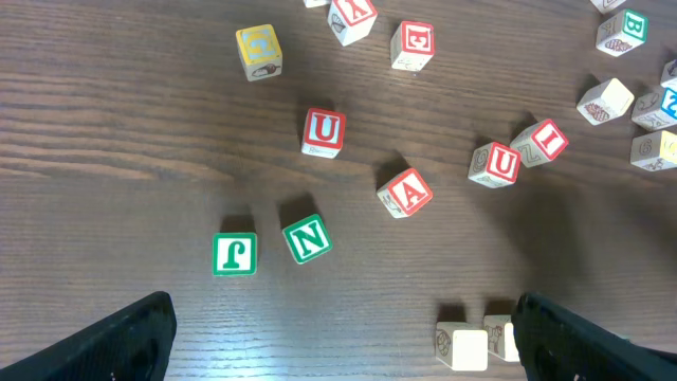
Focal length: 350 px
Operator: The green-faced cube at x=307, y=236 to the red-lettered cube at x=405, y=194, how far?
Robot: 86 millimetres
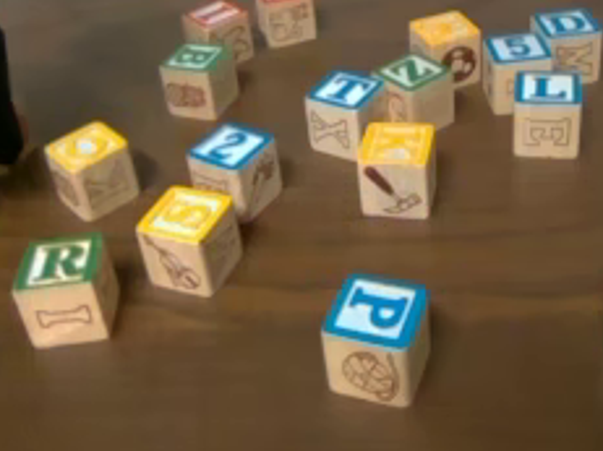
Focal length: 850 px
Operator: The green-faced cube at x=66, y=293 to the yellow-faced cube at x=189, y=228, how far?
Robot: 51 millimetres
